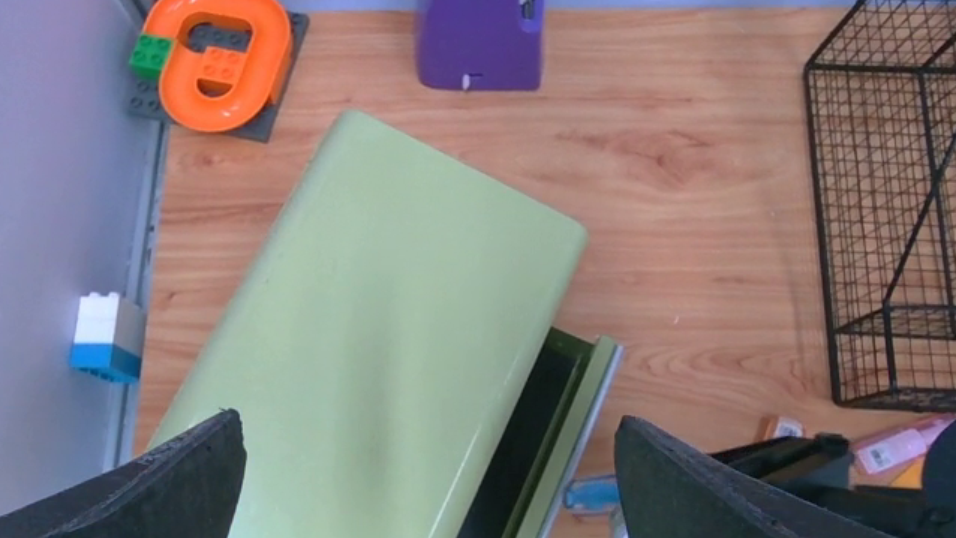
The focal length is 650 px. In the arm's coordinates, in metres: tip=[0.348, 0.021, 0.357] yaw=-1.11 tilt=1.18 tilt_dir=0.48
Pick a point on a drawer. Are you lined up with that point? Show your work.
Drawer: at (525, 489)
Where the gripper would land, going straight down: (443, 487)
Offset right in the image ≈ 0.051 m
Offset up in the image ≈ 0.010 m
Image right, in the arm's axes = (cos(yaw), sin(yaw)) = (cos(-1.11), sin(-1.11)) = (0.445, -0.896)
Image up, in the arm's axes = (-sin(yaw), cos(yaw)) = (0.896, 0.445)
Move = offset right × image right + offset up × image up = 0.051 × (0.445, -0.896) + 0.010 × (0.896, 0.445) = (0.032, -0.041) m
Goal = tip + move = (0.348, 0.021) + (0.032, -0.041) = (0.380, -0.020) m
Length of the move = √(0.032² + (-0.041)²) = 0.052 m
Lined up (within 0.02 m)? 0.052 ≥ 0.02, so no
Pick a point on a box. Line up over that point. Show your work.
Box: at (372, 408)
Where the gripper would land, going straight down: (443, 487)
Offset right in the image ≈ -0.034 m
Offset up in the image ≈ 0.037 m
Image right, in the arm's axes = (cos(yaw), sin(yaw)) = (cos(-1.11), sin(-1.11)) = (0.445, -0.896)
Image up, in the arm's axes = (-sin(yaw), cos(yaw)) = (0.896, 0.445)
Move = offset right × image right + offset up × image up = -0.034 × (0.445, -0.896) + 0.037 × (0.896, 0.445) = (0.018, 0.047) m
Goal = tip + move = (0.348, 0.021) + (0.018, 0.047) = (0.366, 0.068) m
Length of the move = √(0.018² + 0.047²) = 0.050 m
Lined up before the move (within 0.02 m)? 0.050 ≥ 0.02, so no
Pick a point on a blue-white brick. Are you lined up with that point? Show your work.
Blue-white brick: at (107, 336)
Where the gripper would land, going straight down: (443, 487)
Offset right in the image ≈ -0.266 m
Offset up in the image ≈ 0.126 m
Image right, in the arm's axes = (cos(yaw), sin(yaw)) = (cos(-1.11), sin(-1.11)) = (0.445, -0.896)
Image up, in the arm's axes = (-sin(yaw), cos(yaw)) = (0.896, 0.445)
Move = offset right × image right + offset up × image up = -0.266 × (0.445, -0.896) + 0.126 × (0.896, 0.445) = (-0.005, 0.294) m
Goal = tip + move = (0.348, 0.021) + (-0.005, 0.294) = (0.343, 0.315) m
Length of the move = √((-0.005)² + 0.294²) = 0.294 m
Lined up (within 0.02 m)? 0.294 ≥ 0.02, so no
